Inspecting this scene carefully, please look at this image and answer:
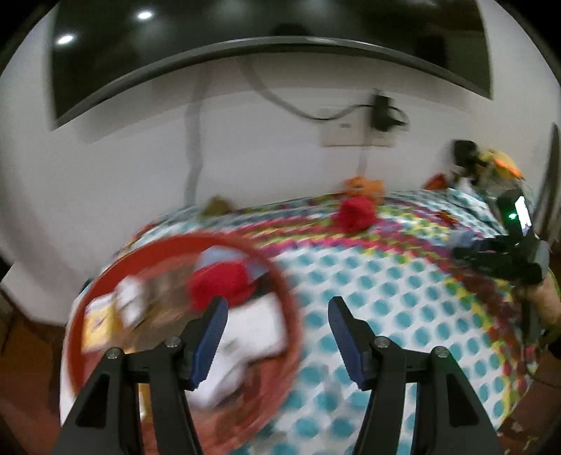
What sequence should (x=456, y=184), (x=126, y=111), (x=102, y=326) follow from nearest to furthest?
(x=102, y=326) < (x=126, y=111) < (x=456, y=184)

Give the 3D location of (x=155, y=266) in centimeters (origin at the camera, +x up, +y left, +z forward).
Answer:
(-4.2, 20.6, 32.1)

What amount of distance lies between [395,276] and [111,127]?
571 mm

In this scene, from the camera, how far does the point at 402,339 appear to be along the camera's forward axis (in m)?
0.194

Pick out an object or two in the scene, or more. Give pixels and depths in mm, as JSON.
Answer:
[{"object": "red tray", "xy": [291, 305], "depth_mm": 210}]

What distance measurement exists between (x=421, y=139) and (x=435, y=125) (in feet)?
0.207

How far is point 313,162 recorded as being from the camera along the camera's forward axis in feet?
1.340

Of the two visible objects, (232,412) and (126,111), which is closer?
(232,412)

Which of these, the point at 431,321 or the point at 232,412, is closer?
the point at 232,412

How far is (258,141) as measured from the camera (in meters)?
0.370

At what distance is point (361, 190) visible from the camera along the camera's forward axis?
0.400m

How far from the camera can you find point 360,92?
0.320 m

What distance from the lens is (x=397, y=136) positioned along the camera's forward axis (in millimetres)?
378

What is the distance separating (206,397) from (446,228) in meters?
0.472

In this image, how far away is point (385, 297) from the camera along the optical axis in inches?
9.60

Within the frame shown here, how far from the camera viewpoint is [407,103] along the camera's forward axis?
1.083 feet

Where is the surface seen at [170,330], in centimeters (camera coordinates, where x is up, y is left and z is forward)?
(-11.0, 13.2, 22.9)

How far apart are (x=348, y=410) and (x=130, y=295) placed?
286 mm
